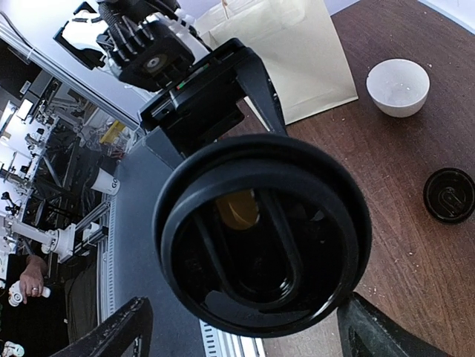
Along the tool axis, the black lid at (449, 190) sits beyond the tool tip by twenty centimetres.
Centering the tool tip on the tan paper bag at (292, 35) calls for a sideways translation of eight centimetres to the right.
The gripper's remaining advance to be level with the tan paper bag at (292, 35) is thirty-four centimetres.
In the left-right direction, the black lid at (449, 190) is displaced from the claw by thirty-one centimetres to the right.
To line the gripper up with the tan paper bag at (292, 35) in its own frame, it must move fifteen centimetres up.
